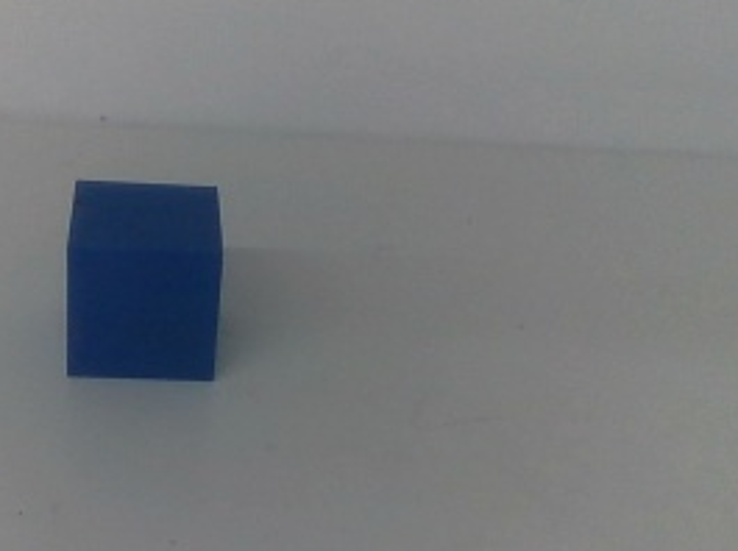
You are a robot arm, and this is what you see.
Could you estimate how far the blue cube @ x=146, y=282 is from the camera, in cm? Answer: 41.5 centimeters.
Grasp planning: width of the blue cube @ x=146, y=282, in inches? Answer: 2.0 inches.
